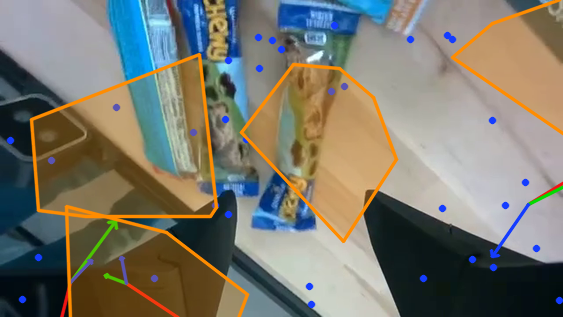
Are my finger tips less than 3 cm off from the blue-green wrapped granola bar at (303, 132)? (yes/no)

No.

